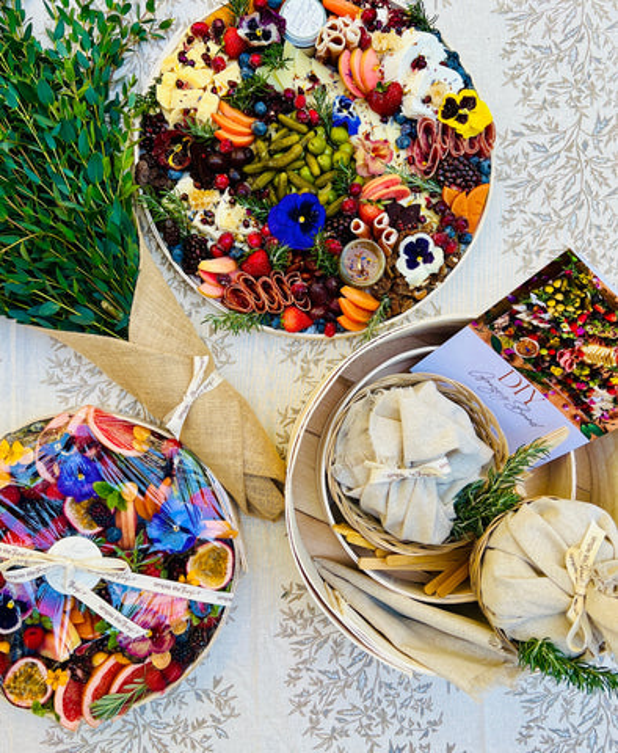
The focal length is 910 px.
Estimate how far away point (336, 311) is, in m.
1.07
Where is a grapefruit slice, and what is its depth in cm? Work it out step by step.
Location: (99, 687)
Endpoints: (85, 720), (113, 656)
Apparent size = sqrt((113 - 85)**2 + (720 - 656)**2) = 70 px
Real size ~ 7.5 cm
Depth = focal length * real size / apparent size = 910 * 7.5 / 70 = 97.5 cm
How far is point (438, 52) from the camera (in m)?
1.08
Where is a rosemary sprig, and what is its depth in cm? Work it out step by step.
Location: (494, 491)
Endpoints: (452, 537), (543, 441)
Apparent size = sqrt((543 - 452)**2 + (537 - 441)**2) = 132 px
Real size ~ 13.3 cm
Depth = focal length * real size / apparent size = 910 * 13.3 / 132 = 91.7 cm
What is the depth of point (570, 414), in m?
0.91
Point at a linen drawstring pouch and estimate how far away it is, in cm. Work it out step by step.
Location: (408, 460)
Endpoints: (389, 389), (432, 543)
Apparent size = sqrt((432 - 389)**2 + (543 - 389)**2) = 160 px
Real size ~ 15.8 cm
Depth = focal length * real size / apparent size = 910 * 15.8 / 160 = 89.9 cm
